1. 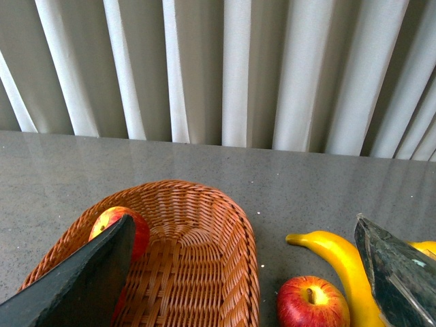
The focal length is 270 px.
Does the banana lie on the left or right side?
right
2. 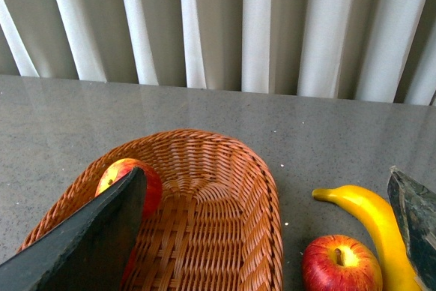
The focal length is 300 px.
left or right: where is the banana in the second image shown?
right
